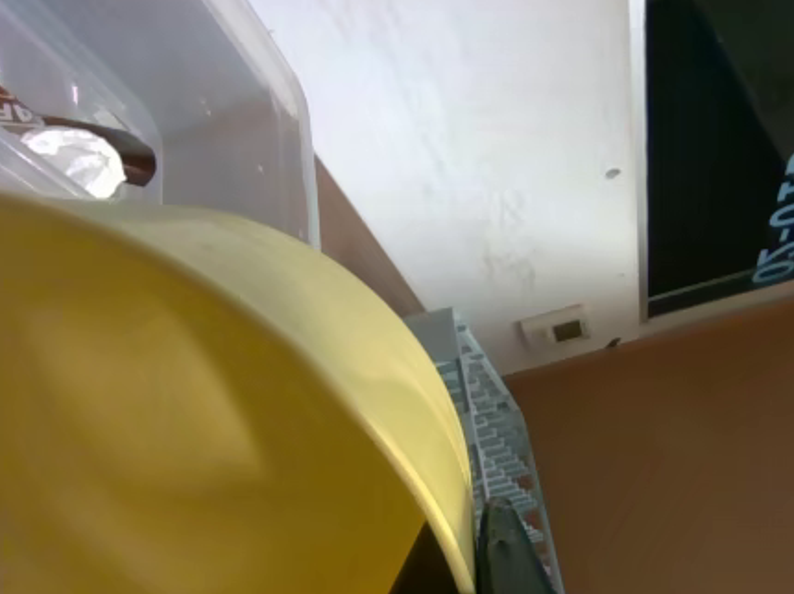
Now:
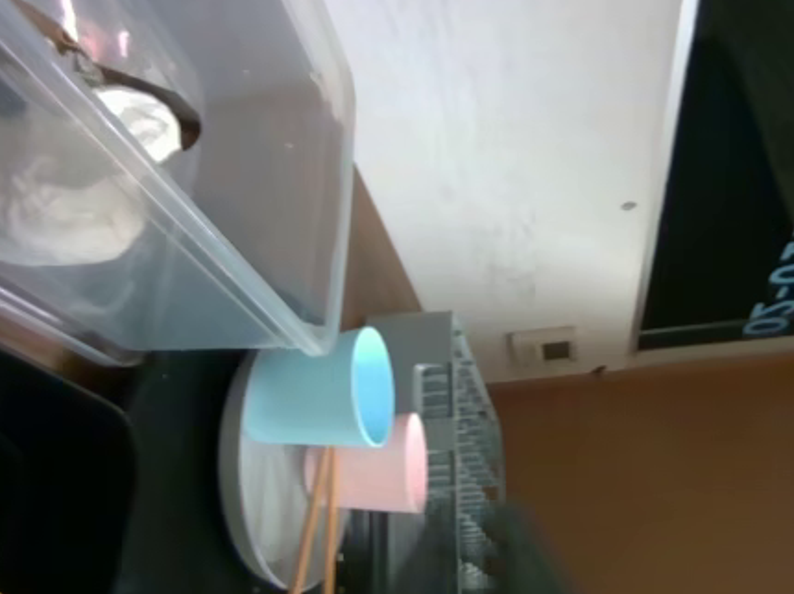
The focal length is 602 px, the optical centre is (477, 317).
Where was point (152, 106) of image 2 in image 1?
[87, 140]
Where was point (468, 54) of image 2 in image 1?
[422, 48]
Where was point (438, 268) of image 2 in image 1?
[433, 267]
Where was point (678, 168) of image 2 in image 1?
[655, 127]
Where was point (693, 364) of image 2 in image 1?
[707, 322]
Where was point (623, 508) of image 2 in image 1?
[660, 476]
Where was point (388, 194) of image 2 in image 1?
[371, 203]
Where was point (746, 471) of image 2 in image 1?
[778, 420]
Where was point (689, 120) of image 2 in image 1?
[657, 76]
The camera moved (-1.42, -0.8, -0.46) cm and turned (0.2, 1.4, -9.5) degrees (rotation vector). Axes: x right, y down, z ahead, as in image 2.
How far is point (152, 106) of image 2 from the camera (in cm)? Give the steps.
Same point in image 1: (87, 140)
Lens distortion: small
Corrected for the turn = (87, 140) rotated by (-0.2, -1.4, 9.5) degrees = (101, 75)
Parallax in x = 101 - 152 = -51 px
Pixels from centre = 101 - 477 = -376 px
Depth = (focal length · move right - pixels from centre · move ahead) / parallax = (602 · (-1.42) - (-376) · (-0.46)) / (-51) = (-854.84 - 172.96) / (-51) = -1027.8 / (-51) = 20.2 cm
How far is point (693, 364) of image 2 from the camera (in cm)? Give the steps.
Same point in image 1: (707, 322)
Lens distortion: small
Corrected for the turn = (707, 322) rotated by (-0.2, -1.4, 9.5) degrees = (686, 360)
Parallax in x = 686 - 693 = -7 px, too small to triangulate
Depth ≈ 125.3 cm
